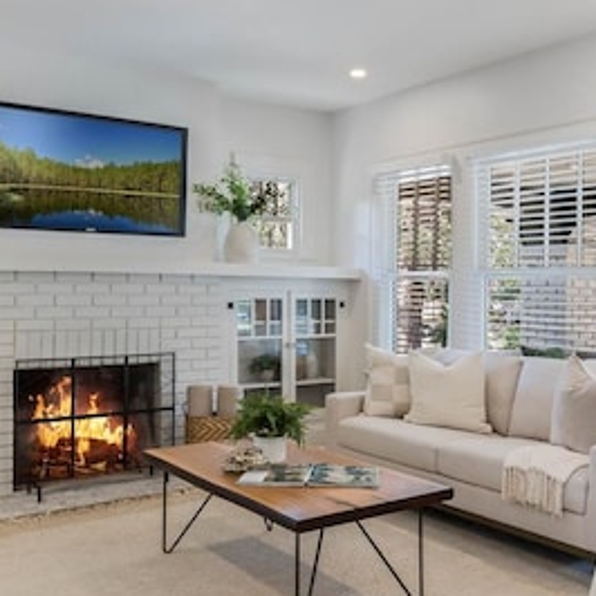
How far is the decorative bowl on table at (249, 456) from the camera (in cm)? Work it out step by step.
Endpoints: (223, 461), (270, 461)
Actual size ≈ 20.6 cm
Size in pixels = 270 - 223 = 47 px
Focal length ≈ 770 px
Distance = focal length × actual size / size in pixels = 770 × 20.6 / 47 = 337.5 cm
